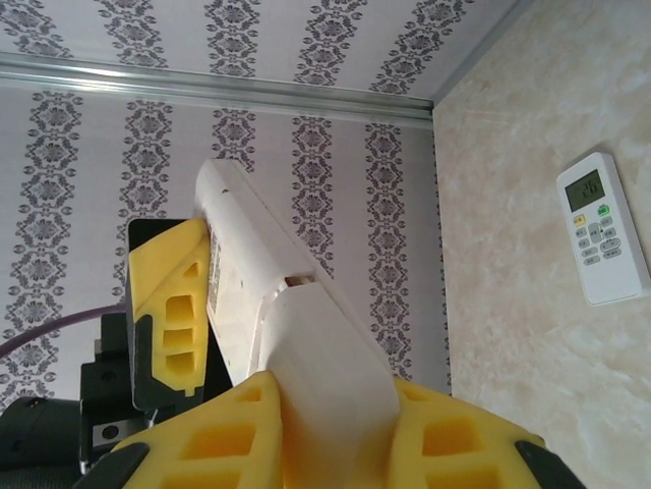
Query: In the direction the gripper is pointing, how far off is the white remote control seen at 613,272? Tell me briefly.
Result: 22.4 cm along the approach axis.
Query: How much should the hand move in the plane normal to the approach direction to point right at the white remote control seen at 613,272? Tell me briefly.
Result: Shift 24.4 cm to the right and 9.1 cm down.
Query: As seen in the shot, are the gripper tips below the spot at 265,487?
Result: No.
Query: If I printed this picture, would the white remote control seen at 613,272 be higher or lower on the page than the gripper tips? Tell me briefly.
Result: In the picture, the white remote control seen at 613,272 appears higher than the gripper tips.
